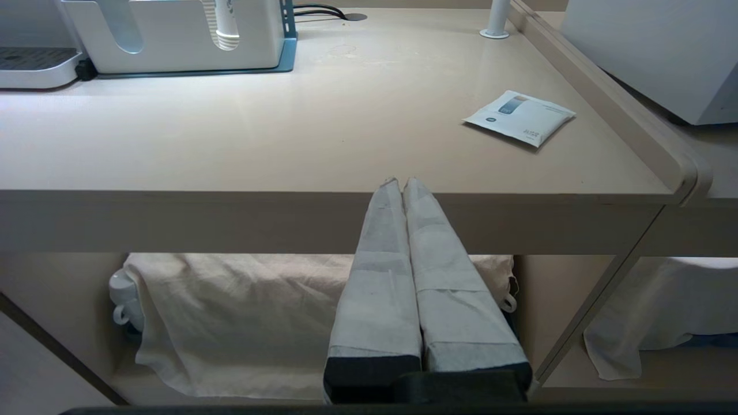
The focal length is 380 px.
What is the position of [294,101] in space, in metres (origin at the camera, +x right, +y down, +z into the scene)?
(-0.102, -0.153, 0.516)

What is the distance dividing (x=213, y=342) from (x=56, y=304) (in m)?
0.262

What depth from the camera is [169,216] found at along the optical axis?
1.293ft

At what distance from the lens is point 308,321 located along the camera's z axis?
0.703 meters

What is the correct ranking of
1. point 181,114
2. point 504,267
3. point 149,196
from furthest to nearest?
1. point 504,267
2. point 181,114
3. point 149,196

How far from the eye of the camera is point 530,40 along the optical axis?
703mm

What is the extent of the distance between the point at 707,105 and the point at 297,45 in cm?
60.8

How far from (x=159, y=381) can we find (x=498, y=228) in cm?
71.0

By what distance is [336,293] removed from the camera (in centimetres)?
68.4

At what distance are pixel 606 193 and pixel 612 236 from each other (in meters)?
0.076

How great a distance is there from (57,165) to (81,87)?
21.3cm

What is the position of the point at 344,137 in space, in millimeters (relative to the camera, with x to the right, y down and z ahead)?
(-29, -90, 447)

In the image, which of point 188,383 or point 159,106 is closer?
point 159,106

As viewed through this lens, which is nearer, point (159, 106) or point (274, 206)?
point (274, 206)

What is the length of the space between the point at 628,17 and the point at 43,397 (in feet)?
3.893

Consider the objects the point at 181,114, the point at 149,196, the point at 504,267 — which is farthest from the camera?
the point at 504,267

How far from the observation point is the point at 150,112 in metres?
0.492

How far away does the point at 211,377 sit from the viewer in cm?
72.4

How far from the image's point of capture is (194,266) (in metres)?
0.700

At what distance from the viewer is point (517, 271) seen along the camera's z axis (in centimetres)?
72.6

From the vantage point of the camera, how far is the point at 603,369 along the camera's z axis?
0.745 metres

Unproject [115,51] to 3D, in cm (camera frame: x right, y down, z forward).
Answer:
(-37.5, -23.9, 55.2)
